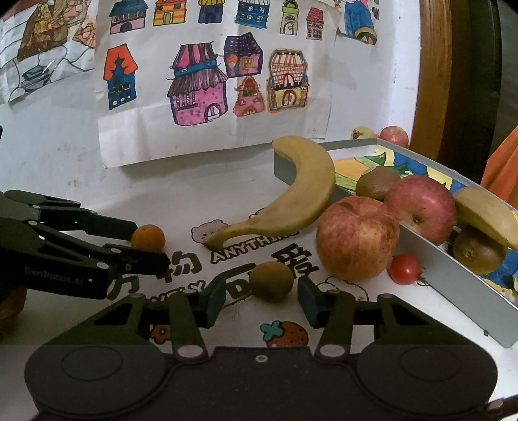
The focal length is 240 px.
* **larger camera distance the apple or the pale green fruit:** the pale green fruit
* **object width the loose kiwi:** 1.2 inches
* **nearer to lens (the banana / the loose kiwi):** the loose kiwi
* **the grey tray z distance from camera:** 5.8 inches
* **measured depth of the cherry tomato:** 6.4 inches
